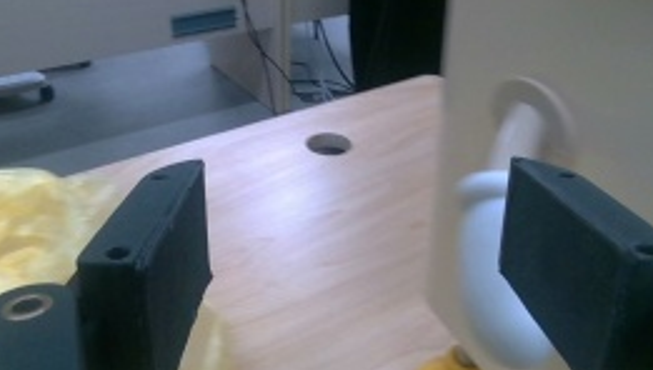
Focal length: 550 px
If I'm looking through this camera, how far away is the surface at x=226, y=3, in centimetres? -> 158.5
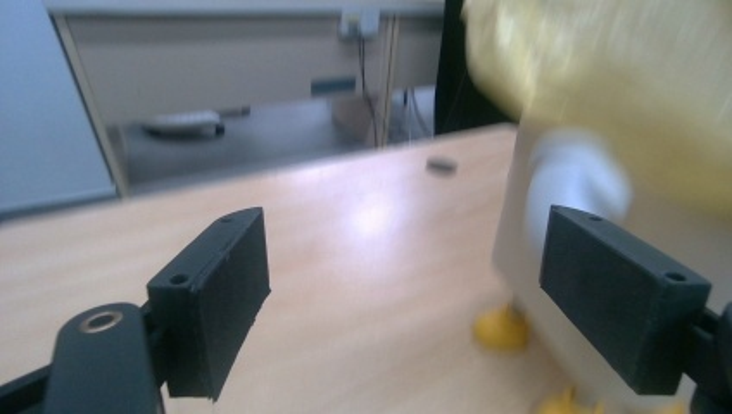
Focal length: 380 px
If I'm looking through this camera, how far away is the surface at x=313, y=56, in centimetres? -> 148.3
